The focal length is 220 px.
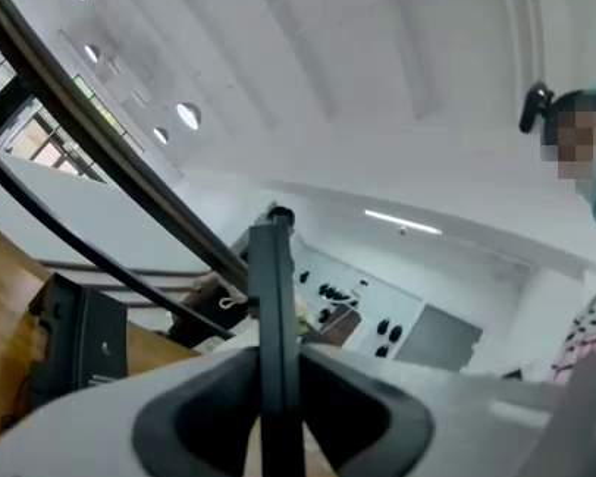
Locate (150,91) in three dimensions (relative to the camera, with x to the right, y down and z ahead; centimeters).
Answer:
(-371.9, -388.1, 437.3)

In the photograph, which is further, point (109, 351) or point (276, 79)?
point (276, 79)

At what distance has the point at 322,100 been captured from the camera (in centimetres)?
341.5

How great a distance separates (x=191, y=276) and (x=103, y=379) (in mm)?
2314

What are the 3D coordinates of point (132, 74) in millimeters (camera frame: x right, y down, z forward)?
(-4048, -4251, 3923)

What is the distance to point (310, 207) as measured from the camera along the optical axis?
179.93 inches

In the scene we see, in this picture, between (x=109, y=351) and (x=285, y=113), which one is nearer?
(x=109, y=351)

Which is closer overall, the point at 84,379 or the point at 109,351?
the point at 84,379

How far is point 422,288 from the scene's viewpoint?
336.9cm

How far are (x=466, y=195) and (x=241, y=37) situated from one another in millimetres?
4036

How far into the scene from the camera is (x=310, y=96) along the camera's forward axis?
3478 millimetres

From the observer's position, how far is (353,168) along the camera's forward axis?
246.6cm

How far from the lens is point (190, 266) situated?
89.42 inches

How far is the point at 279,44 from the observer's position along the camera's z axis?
2852 mm

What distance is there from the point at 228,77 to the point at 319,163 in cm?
294.6

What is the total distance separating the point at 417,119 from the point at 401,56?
83.3cm

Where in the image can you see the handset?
[273,348]

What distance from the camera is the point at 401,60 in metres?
2.087
